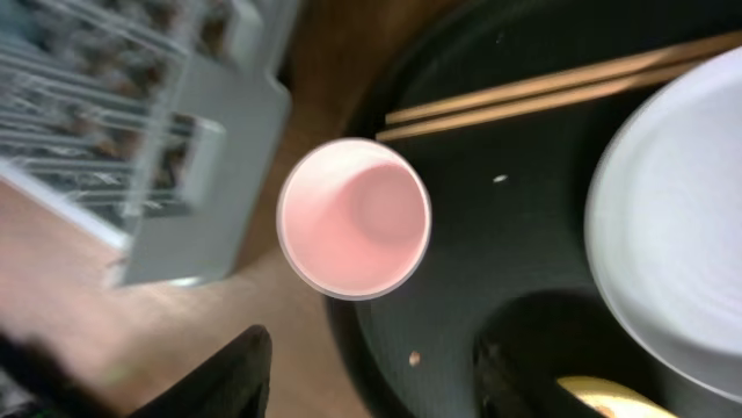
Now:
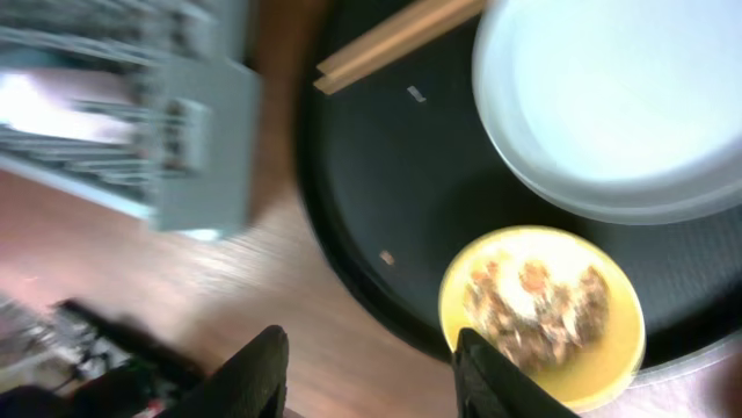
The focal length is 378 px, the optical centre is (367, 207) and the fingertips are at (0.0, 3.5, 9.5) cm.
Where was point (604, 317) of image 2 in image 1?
out of view
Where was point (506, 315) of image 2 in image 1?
out of view
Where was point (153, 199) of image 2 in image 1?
[128, 223]
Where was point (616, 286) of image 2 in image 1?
out of view
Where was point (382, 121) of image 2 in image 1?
[449, 198]
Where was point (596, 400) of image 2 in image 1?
out of view
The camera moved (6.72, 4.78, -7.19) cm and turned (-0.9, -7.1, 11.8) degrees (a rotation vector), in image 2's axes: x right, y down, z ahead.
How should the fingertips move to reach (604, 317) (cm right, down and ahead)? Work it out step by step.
Match in image 1: out of view, so can't triangulate
Depth ~ 25.2 cm
Right of the camera ~ 16.0 cm
Down from the camera ~ 7.4 cm
Offset = (right, down, depth) - fingertips = (16.0, 7.4, 25.2) - (0.0, 3.5, 9.5) = (16.0, 3.9, 15.7) cm
Between the fingers? no
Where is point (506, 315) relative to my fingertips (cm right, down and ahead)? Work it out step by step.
Match in image 1: out of view, so can't triangulate
Depth ~ 27.7 cm
Right of the camera = (x - centre x) * depth / focal length = (506 - 367) * 27.7 / 378 = 10.2 cm
Down from the camera = (y - centre y) * depth / focal length = (315 - 207) * 27.7 / 378 = 7.9 cm
Offset = (right, down, depth) - fingertips = (10.2, 7.9, 27.7) - (0.0, 3.5, 9.5) = (10.2, 4.4, 18.2) cm
Between the fingers? no
